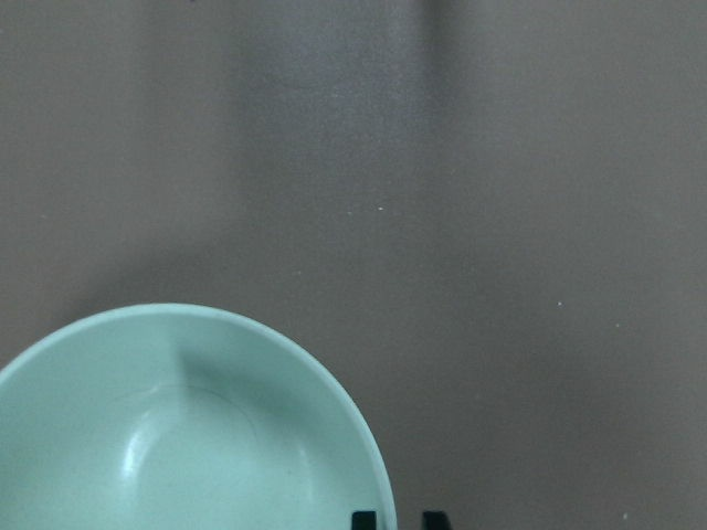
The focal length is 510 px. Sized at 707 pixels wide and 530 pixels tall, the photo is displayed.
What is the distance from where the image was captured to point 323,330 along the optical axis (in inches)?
8.15

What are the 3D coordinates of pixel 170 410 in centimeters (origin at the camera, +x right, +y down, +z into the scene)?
(-7.1, 5.7, 19.7)

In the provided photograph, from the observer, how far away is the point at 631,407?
0.20 meters

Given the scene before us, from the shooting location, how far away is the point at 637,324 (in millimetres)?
208

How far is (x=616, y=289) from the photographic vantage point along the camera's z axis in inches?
8.26

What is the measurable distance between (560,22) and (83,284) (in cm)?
23.4

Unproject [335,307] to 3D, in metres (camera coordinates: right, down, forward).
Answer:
(-0.008, 0.018, 0.208)

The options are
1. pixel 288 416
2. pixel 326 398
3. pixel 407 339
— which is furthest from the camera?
pixel 407 339

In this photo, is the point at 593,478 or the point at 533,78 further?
the point at 533,78

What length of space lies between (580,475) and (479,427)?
0.04 m

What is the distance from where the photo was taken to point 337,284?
21.0 centimetres

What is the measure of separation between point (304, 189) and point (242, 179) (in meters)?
0.03

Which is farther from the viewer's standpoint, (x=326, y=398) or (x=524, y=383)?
(x=524, y=383)

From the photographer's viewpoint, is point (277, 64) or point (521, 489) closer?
point (521, 489)

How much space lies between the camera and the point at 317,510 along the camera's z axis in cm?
18.5

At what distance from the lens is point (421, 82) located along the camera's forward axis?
0.22 m

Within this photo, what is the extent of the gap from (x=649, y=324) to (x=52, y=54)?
27.9 centimetres

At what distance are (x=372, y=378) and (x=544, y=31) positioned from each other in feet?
0.55

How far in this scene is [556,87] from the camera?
0.728 ft

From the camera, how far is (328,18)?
22.6 centimetres

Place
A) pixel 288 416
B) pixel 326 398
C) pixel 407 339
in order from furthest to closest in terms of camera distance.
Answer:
pixel 407 339
pixel 288 416
pixel 326 398

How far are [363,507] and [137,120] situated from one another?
0.585 ft

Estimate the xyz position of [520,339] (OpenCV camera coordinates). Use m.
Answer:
(0.067, 0.031, 0.207)
